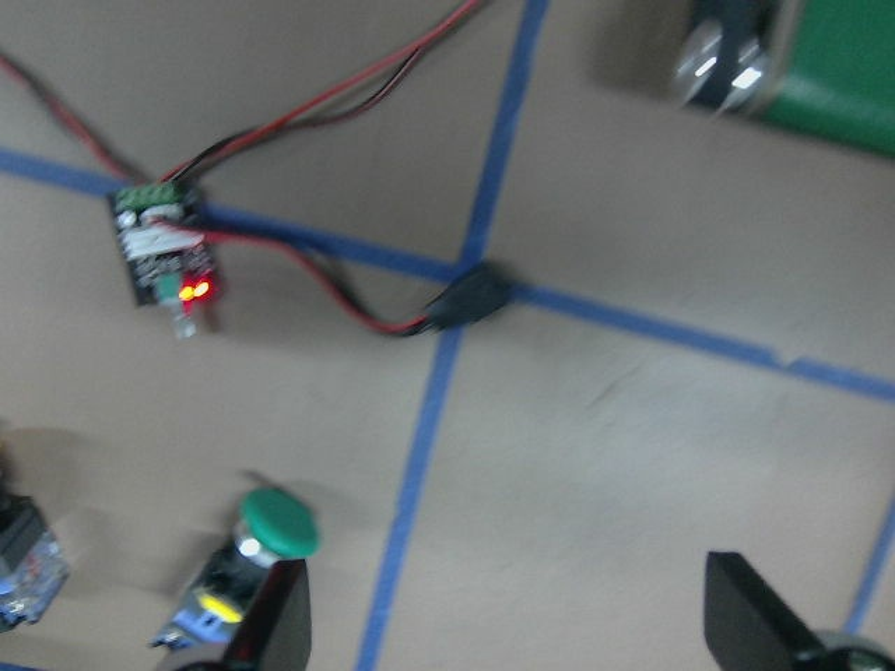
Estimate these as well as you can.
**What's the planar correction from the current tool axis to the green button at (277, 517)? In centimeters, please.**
You'd move 8.8 cm left and 3.3 cm down.

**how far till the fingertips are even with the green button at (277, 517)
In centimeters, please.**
11.5 cm ahead.

